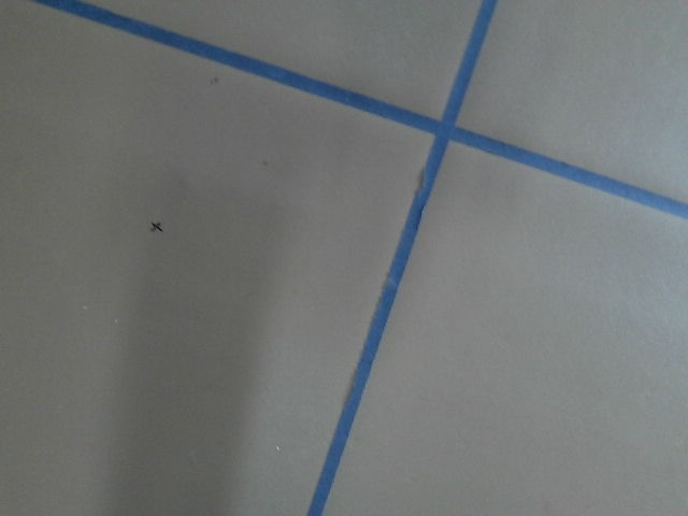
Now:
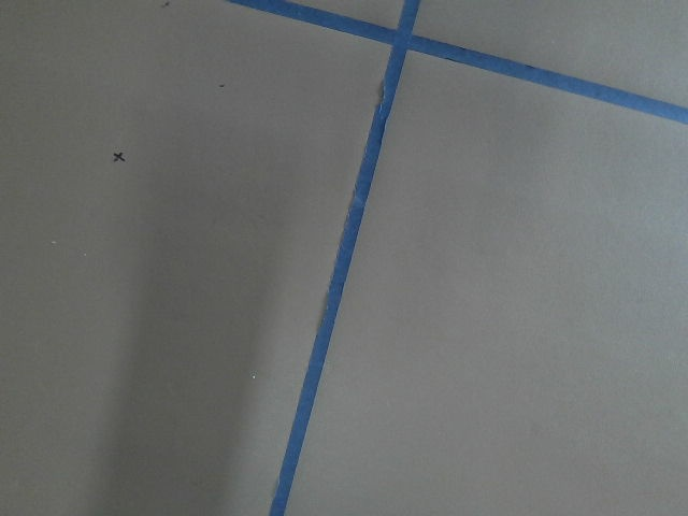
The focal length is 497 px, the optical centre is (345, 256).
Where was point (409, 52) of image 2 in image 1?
[450, 142]
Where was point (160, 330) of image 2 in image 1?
[189, 398]
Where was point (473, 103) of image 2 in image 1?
[509, 195]
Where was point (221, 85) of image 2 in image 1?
[265, 162]
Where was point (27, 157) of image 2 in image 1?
[64, 221]
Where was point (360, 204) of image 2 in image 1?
[394, 286]
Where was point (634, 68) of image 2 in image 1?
[663, 171]
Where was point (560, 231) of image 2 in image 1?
[583, 322]
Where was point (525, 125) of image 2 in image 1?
[556, 219]
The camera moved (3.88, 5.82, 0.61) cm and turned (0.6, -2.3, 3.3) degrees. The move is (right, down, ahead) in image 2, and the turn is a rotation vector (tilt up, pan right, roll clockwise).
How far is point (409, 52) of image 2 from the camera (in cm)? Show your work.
Same point in image 1: (450, 142)
Lens distortion: small
Without the rotation = (450, 142) rotated by (-0.6, 2.3, -3.3) degrees = (464, 140)
Disparity in y = 140 - 52 = 88 px
Pixels from centre = 140 - 256 = -116 px
Depth = (focal length * move down - pixels from centre * move ahead) / disparity = (497 * 5.82 - (-116) * 0.61) / 88 = (2892.54 - (-70.76)) / 88 = 2963.3 / 88 = 33.7 cm
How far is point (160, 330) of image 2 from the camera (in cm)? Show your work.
Same point in image 1: (189, 398)
Lens distortion: small
Without the rotation = (189, 398) rotated by (-0.6, 2.3, -3.3) degrees = (219, 410)
Disparity in y = 410 - 330 = 80 px
Pixels from centre = 410 - 256 = 154 px
Depth = (focal length * move down - pixels from centre * move ahead) / disparity = (497 * 5.82 - 154 * 0.61) / 80 = (2892.54 - 93.94) / 80 = 2798.6 / 80 = 35.0 cm
